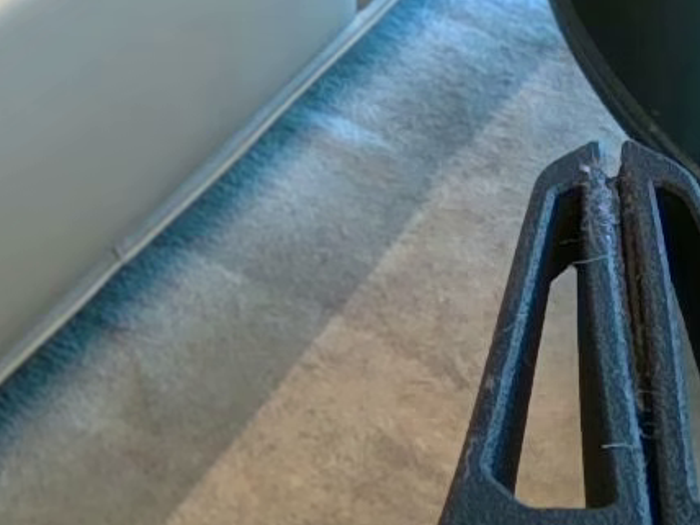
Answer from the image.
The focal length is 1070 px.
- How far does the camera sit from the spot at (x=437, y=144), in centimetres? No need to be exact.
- It's roughly 118 cm from the lens.
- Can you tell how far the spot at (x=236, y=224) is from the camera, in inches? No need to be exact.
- 45 in or so.
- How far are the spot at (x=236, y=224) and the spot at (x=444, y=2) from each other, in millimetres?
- Looks like 422 mm.
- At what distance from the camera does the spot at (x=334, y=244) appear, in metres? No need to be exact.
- Close to 1.11 m.
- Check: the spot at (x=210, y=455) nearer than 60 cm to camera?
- No
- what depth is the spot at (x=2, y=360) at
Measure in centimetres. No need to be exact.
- I'd estimate 86 cm.
